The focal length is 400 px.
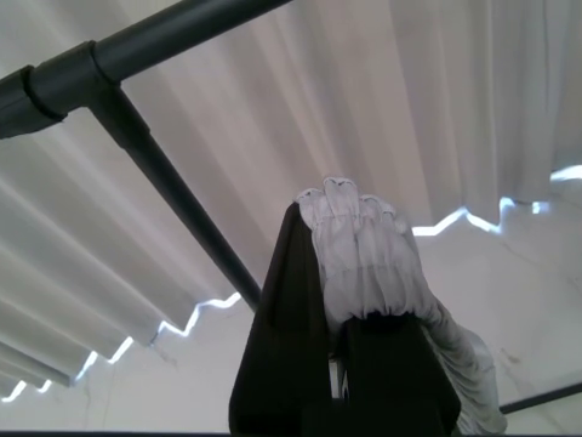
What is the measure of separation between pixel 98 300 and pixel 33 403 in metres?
0.630

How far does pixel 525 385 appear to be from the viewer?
40.11 inches

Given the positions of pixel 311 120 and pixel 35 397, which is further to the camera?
pixel 35 397

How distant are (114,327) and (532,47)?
5.221 feet

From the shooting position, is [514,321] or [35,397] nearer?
[514,321]

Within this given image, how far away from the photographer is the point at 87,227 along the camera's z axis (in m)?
1.195

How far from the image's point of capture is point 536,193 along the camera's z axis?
51.94 inches

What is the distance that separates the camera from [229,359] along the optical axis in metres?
1.380

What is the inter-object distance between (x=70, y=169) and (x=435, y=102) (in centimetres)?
103.2

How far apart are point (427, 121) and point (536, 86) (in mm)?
289

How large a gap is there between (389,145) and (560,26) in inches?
19.29

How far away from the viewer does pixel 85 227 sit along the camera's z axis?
1.190 m

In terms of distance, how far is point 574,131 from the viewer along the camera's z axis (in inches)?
48.80

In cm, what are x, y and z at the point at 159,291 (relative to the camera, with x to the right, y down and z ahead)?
(-48.5, 27.2, 144.2)

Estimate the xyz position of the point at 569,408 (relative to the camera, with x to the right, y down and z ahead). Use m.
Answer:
(0.681, 0.464, 0.956)

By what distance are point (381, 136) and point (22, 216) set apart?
3.471 ft

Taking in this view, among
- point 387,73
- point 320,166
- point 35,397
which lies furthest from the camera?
point 35,397

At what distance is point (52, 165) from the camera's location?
3.404 feet

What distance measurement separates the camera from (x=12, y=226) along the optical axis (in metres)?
1.105

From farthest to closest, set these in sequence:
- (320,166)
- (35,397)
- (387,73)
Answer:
(35,397), (320,166), (387,73)

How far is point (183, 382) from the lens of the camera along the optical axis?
138.6cm

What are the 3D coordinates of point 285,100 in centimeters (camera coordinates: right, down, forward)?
(-1.3, -31.2, 103.3)
